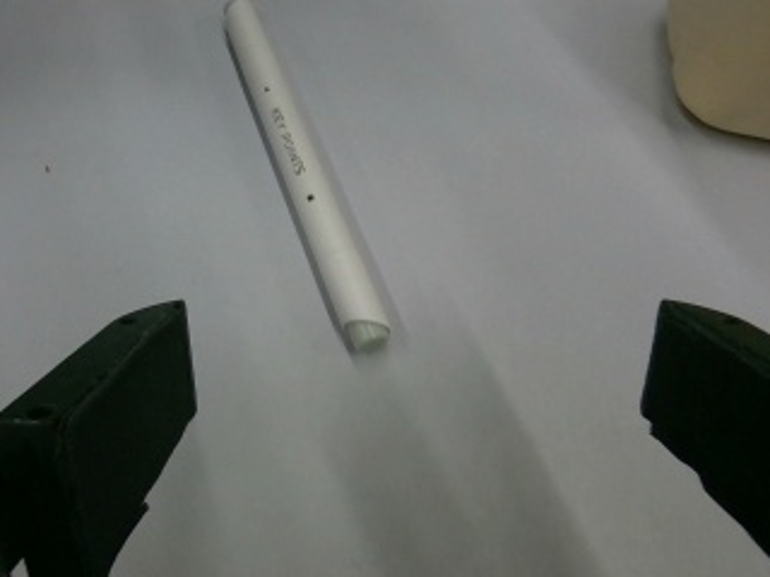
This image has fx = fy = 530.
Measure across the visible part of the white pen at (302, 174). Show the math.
Actual size ≈ 1.4 cm
Endpoints: (284, 182), (324, 166)
Size in the image = √((324 - 284)² + (182 - 166)²) = 43 px
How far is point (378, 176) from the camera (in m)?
0.179
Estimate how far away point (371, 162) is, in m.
0.182
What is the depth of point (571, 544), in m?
0.130
